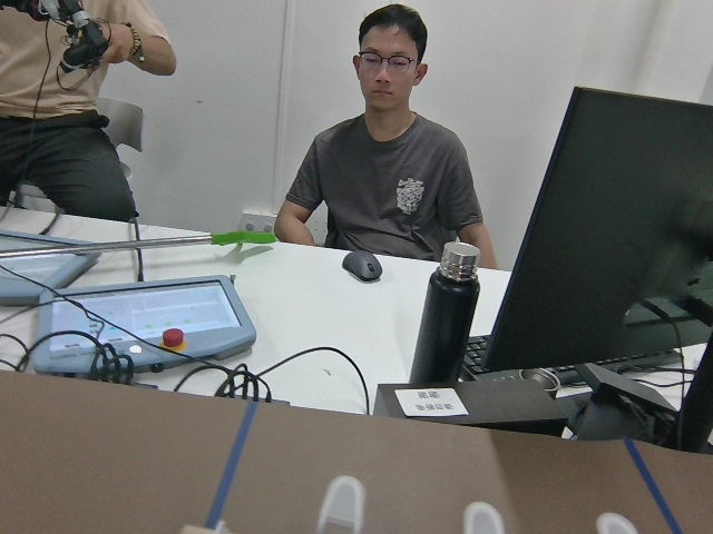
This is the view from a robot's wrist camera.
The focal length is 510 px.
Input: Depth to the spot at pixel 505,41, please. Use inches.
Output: From the viewpoint of this photo, the spot at pixel 505,41 is 84.9 inches away.
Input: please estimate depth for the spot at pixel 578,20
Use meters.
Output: From where the picture was taken, the spot at pixel 578,20 is about 2.116 meters away.
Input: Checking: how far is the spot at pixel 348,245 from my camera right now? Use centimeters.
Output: The spot at pixel 348,245 lies at roughly 147.9 centimeters from the camera.
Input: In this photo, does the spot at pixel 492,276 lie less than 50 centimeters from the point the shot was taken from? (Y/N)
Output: N
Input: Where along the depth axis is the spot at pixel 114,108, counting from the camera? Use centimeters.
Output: From the lens, the spot at pixel 114,108 is about 164.7 centimeters away.
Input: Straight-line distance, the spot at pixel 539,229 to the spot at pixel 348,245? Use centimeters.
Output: A string stretched from the spot at pixel 539,229 to the spot at pixel 348,245 would measure 99.2 centimeters.
